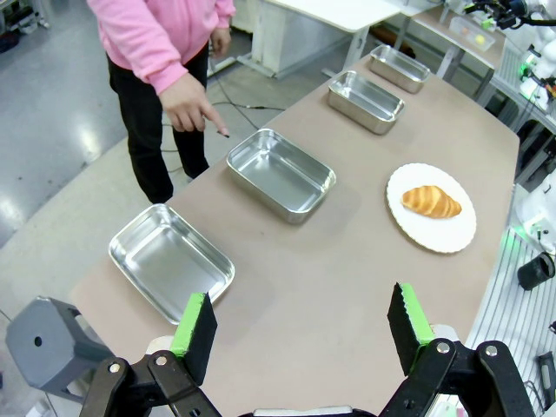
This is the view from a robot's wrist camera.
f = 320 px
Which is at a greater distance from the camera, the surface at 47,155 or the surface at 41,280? the surface at 47,155
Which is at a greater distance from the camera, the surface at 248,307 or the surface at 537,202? the surface at 537,202
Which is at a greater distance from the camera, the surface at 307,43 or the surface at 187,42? the surface at 307,43
